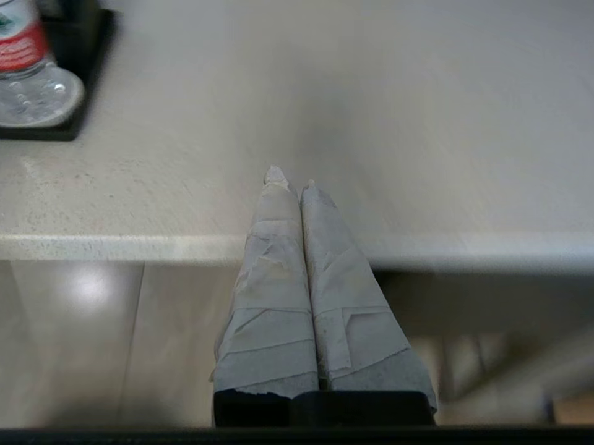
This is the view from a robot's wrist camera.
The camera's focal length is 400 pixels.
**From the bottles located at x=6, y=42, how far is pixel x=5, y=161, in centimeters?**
Estimated: 10 centimetres.

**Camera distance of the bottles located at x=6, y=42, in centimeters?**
The camera is 32 centimetres from the bottles located at x=6, y=42.

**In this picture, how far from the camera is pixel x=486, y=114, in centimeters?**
The depth is 47 centimetres.

